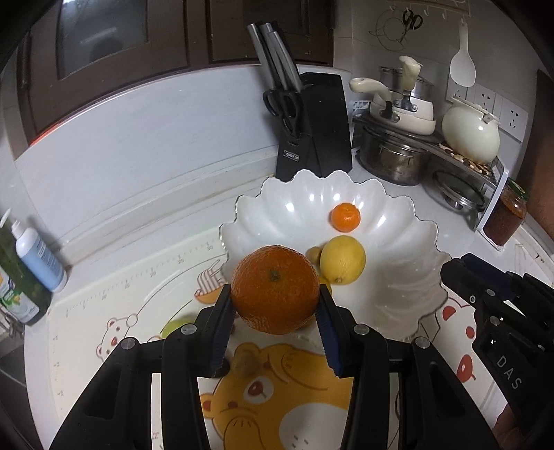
- With 12 o'clock as straight ahead, which is closer to the direction of the white scalloped bowl seen at [397, 289] for a viewer at the camera looking where it looks: 3 o'clock or 9 o'clock?
- 3 o'clock
- If you crop this photo a little at a time from the top edge, which of the black knife block seen at [322, 149] or the lemon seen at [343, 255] gets cut off first?
- the black knife block
